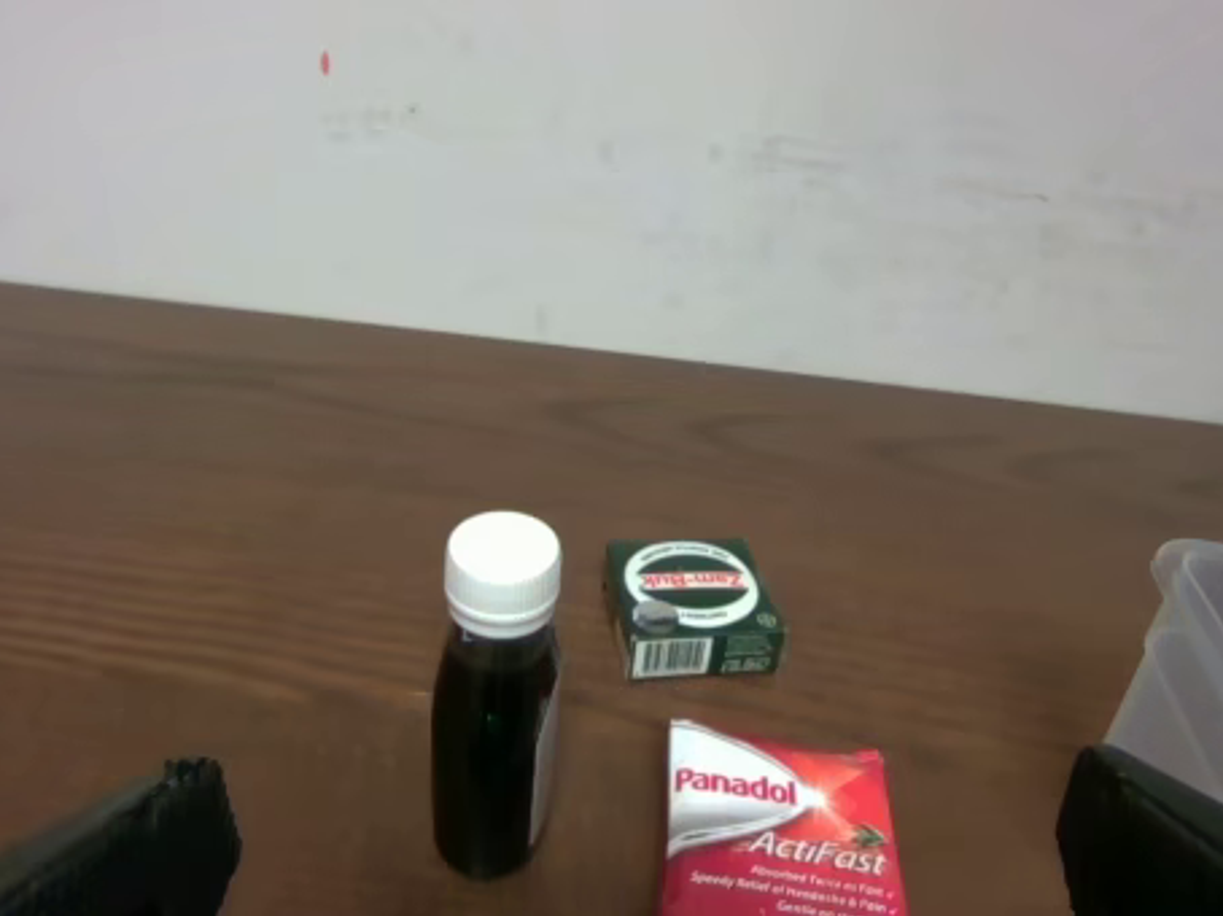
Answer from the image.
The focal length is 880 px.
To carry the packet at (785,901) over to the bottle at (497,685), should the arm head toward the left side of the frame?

Yes

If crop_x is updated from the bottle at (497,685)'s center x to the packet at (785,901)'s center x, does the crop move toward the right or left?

Right

